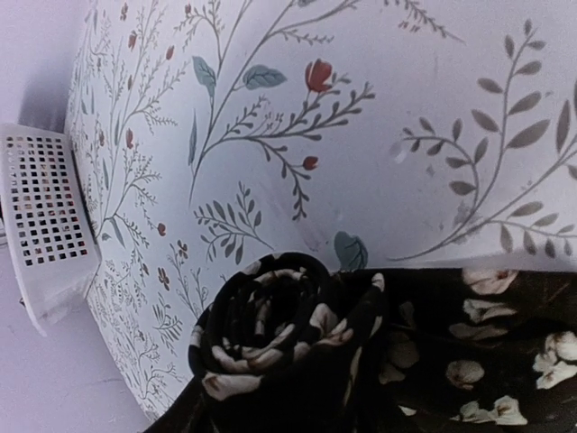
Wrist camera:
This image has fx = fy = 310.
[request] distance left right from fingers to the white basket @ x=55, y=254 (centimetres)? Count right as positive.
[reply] -24.7
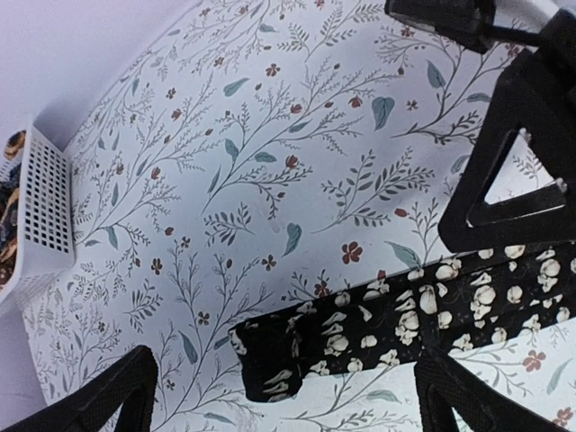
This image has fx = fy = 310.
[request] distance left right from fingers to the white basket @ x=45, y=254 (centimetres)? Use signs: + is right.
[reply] -29.8
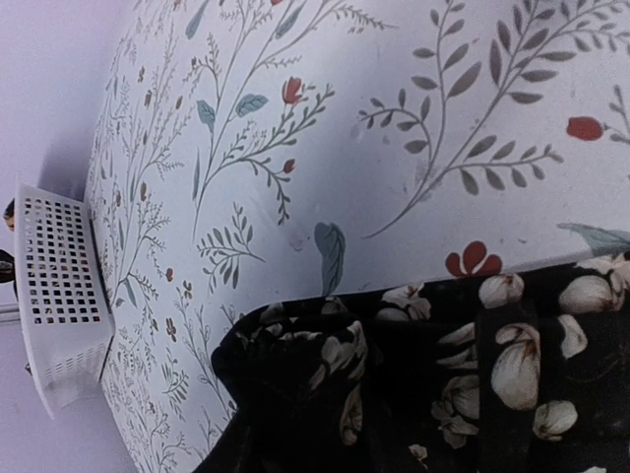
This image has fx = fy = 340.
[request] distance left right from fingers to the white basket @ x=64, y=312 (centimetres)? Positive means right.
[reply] -25.5
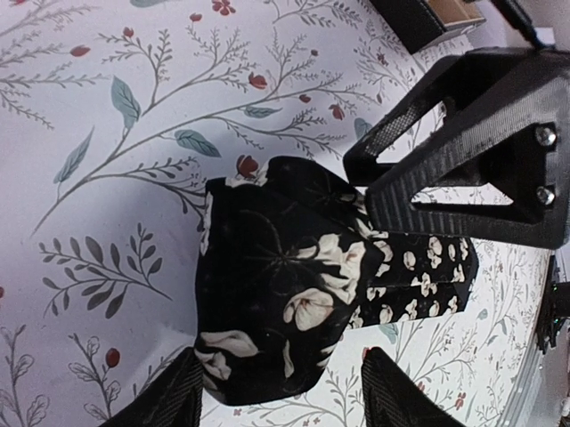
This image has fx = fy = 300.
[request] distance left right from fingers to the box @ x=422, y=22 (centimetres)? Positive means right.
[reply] 13.4
